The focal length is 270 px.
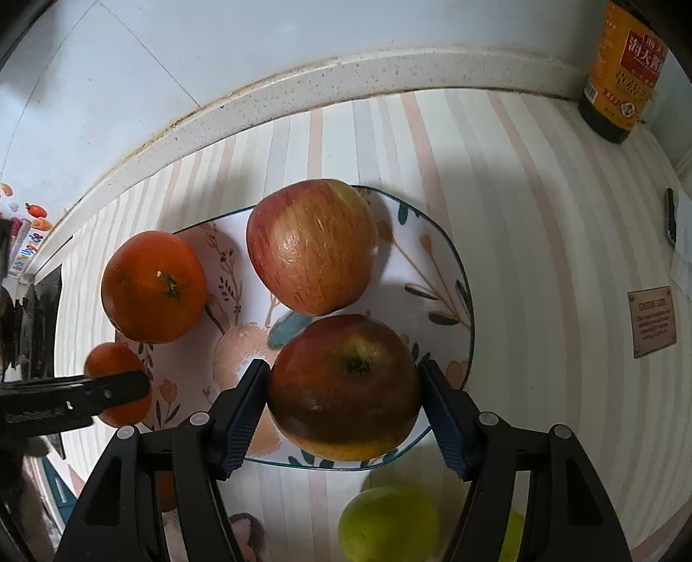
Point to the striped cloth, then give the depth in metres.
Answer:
(544, 259), 0.140 metres

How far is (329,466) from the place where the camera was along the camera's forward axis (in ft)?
0.371

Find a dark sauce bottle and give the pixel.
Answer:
(623,63)

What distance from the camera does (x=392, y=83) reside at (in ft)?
0.648

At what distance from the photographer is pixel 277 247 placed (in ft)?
0.349

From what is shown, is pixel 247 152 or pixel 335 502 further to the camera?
pixel 247 152

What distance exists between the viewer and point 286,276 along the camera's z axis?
11.0 centimetres

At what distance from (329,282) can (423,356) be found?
0.210 feet

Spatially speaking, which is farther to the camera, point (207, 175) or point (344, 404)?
point (207, 175)

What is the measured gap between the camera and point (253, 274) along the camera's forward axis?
17.7 cm

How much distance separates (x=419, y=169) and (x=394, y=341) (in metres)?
0.132

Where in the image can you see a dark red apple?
(345, 387)

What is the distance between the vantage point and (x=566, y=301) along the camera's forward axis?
5.11 inches

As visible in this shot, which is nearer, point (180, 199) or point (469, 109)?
point (469, 109)

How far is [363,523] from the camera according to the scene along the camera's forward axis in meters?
0.087

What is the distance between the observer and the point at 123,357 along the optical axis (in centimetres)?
13.5

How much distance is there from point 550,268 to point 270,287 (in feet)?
0.542

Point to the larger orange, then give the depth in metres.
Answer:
(153, 287), 0.126 metres

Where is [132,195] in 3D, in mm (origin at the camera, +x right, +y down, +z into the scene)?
(-288, -120, 274)

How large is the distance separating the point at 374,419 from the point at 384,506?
5.7 centimetres

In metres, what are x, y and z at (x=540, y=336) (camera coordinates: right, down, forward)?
(0.115, 0.032, 0.130)
